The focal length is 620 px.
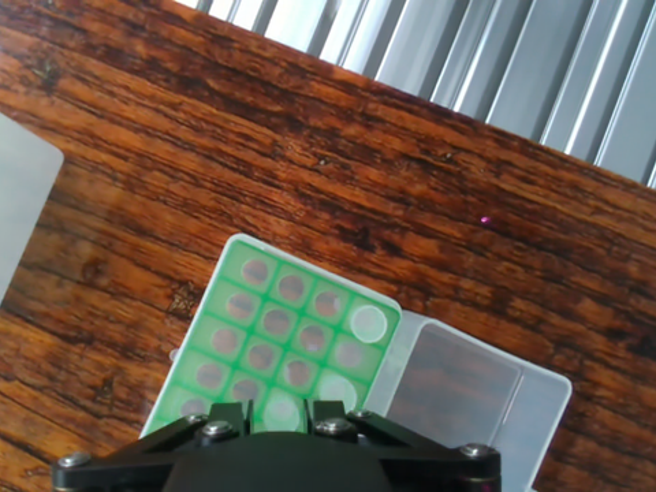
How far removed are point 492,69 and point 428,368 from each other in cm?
20.7

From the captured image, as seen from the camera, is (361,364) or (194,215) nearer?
(361,364)

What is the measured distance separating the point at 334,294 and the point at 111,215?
7.81 inches

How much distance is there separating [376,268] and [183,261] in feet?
0.42

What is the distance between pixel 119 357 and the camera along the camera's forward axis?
400mm

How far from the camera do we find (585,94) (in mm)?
434

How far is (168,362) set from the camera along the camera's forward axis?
1.320 ft

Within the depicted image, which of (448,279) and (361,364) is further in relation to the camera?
(448,279)

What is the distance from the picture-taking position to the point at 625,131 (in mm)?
436

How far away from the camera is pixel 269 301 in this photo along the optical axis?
0.902ft

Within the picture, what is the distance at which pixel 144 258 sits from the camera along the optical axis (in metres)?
0.40

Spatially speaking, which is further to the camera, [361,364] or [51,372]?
[51,372]

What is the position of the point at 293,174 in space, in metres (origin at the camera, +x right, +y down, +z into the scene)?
(-0.023, -0.048, 0.412)

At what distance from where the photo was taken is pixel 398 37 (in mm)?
424

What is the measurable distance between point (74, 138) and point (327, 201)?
0.570 ft

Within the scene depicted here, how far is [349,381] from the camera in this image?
275mm

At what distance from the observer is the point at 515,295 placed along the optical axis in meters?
0.42

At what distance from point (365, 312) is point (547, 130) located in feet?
0.76

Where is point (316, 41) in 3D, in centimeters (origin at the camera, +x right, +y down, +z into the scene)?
(-0.8, -13.9, 41.9)

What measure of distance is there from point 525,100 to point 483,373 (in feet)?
0.61

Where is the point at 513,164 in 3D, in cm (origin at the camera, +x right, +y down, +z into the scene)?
(12.4, -5.5, 42.5)
